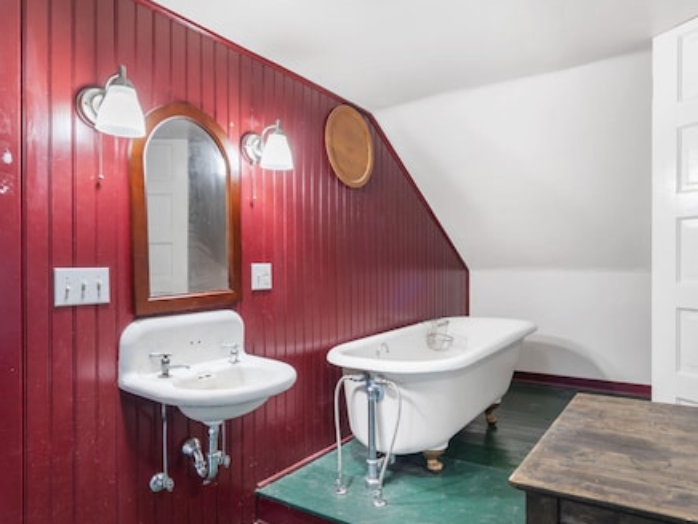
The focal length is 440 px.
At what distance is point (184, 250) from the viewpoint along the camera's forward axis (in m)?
1.85

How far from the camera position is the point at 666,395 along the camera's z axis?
1.84 meters

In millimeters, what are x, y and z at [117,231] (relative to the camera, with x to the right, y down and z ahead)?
(-795, -104, 1634)

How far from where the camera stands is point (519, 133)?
2.66 m

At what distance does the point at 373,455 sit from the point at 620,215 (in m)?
2.24

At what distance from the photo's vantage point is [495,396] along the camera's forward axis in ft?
8.71

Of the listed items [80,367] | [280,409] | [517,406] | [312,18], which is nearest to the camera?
[80,367]

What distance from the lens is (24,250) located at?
141 cm

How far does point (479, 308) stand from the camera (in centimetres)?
414

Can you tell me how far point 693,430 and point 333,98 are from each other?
2.34 m

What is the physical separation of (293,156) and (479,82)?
1.11m

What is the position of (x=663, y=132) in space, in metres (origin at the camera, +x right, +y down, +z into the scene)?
(1.40, -0.58, 1.86)

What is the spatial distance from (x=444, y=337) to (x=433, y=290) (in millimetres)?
591

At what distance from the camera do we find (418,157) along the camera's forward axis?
10.3 feet

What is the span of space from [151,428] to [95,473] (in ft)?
0.69

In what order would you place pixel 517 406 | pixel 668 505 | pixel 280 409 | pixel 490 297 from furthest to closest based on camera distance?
pixel 490 297
pixel 517 406
pixel 280 409
pixel 668 505

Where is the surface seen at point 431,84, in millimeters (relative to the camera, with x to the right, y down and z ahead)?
(471, -993, 2473)

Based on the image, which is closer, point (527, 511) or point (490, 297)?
point (527, 511)

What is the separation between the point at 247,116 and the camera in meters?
2.13

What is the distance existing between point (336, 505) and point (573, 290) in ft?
8.82

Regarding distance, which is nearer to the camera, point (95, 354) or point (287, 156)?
point (95, 354)

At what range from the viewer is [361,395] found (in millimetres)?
2173
